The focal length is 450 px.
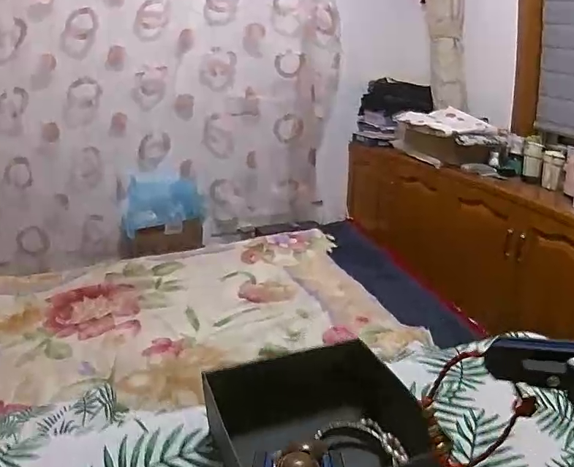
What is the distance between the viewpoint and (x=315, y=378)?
13.14 inches

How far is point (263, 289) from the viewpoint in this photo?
1.205 metres

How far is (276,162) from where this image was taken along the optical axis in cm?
222.9

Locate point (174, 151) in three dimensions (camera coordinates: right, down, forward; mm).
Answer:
(-522, -405, 2068)

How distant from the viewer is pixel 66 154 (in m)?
1.844

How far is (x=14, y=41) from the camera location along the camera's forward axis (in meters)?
1.587

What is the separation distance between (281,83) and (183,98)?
46.8 centimetres

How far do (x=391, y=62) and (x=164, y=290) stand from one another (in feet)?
5.932

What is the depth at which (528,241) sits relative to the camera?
1.397 m

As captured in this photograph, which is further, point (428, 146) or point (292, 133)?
point (292, 133)

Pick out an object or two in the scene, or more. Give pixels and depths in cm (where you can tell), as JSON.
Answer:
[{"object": "wooden cabinet", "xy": [504, 236], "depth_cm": 149.6}, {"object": "black open box", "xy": [300, 382], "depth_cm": 32.9}, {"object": "thin red cord bracelet", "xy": [446, 433]}, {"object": "floral quilt", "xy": [124, 323], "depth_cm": 102.3}, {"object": "silver bangle", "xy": [376, 437]}]

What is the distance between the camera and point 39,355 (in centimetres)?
88.6

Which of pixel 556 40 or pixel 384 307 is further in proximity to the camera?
pixel 556 40

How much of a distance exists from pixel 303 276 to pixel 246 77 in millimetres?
1197

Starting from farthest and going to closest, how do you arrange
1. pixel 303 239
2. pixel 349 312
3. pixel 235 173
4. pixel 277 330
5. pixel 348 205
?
pixel 348 205 → pixel 235 173 → pixel 303 239 → pixel 349 312 → pixel 277 330

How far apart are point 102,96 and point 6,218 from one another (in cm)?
69.0

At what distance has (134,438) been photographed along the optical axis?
0.304 metres

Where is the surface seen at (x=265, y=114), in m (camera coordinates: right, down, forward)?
(-0.103, -0.586, 2.149)
